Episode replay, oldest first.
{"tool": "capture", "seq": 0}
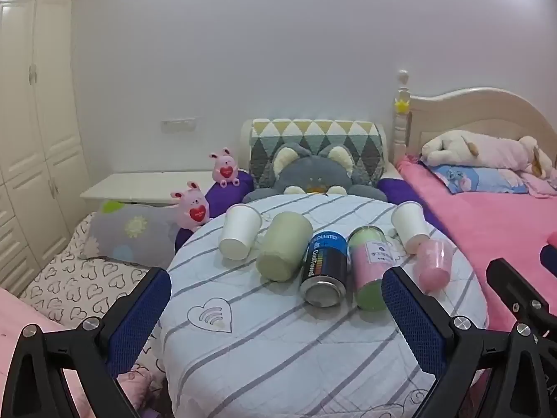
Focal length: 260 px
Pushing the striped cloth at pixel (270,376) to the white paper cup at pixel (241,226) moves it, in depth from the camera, farther
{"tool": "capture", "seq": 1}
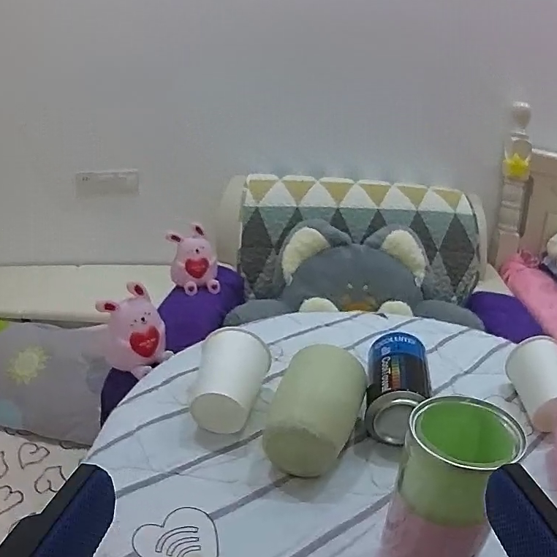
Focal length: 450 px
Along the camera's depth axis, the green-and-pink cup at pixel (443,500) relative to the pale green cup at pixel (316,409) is closer.
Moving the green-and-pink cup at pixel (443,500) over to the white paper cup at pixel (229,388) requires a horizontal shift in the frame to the left.
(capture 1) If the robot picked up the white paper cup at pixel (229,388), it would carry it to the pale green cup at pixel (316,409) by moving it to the right in the frame.
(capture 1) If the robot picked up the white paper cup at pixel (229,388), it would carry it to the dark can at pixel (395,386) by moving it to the right in the frame.
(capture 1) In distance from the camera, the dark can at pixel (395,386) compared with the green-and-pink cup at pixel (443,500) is farther.
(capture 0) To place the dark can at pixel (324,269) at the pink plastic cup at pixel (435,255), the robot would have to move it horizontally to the right in the image.
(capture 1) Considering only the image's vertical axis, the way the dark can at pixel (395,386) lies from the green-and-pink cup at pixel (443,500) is up.
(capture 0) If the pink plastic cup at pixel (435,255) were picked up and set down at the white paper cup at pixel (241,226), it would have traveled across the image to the left.
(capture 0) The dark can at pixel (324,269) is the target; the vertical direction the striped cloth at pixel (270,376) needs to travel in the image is up.
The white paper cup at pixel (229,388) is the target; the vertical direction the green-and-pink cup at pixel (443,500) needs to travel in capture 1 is up.
